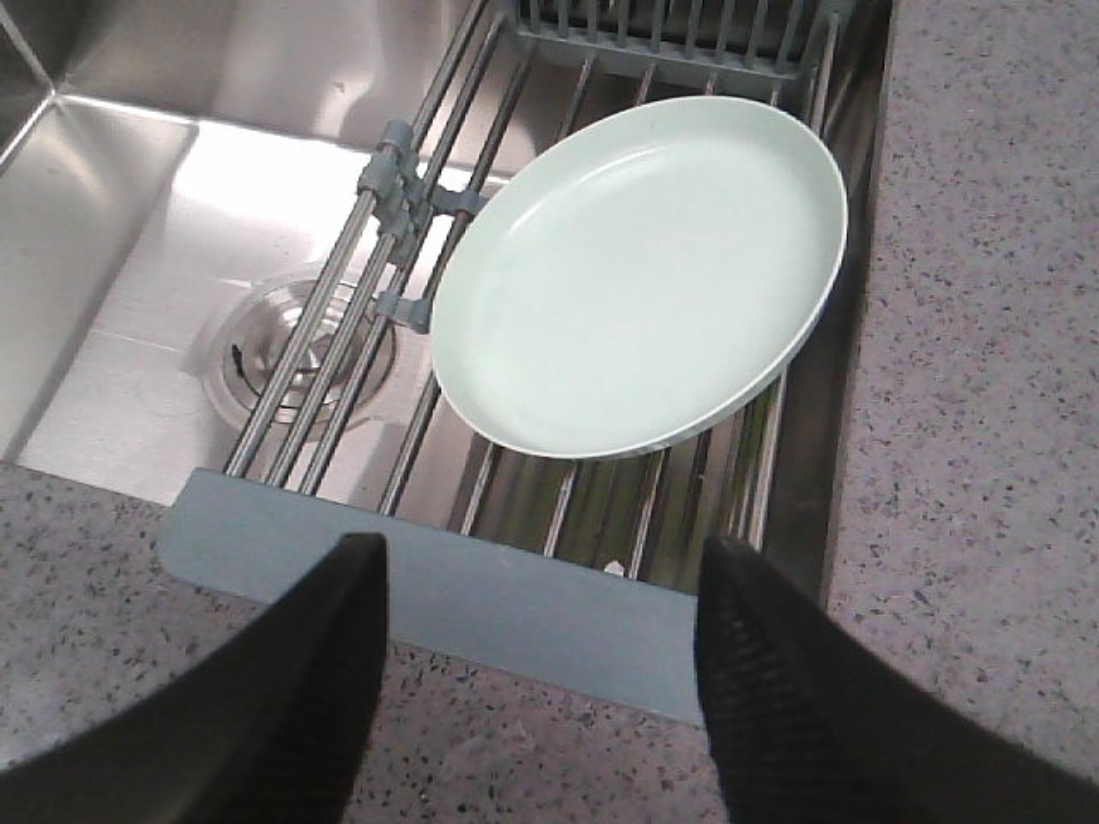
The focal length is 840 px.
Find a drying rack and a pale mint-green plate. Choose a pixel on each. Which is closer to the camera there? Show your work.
Drying rack: at (462, 589), depth: about 23.8 cm
Pale mint-green plate: at (639, 272), depth: about 36.4 cm
Compare the depths: 23.8 < 36.4
Closer to the camera: drying rack
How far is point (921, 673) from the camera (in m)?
0.230
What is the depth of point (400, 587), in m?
0.239
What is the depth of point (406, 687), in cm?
25.1
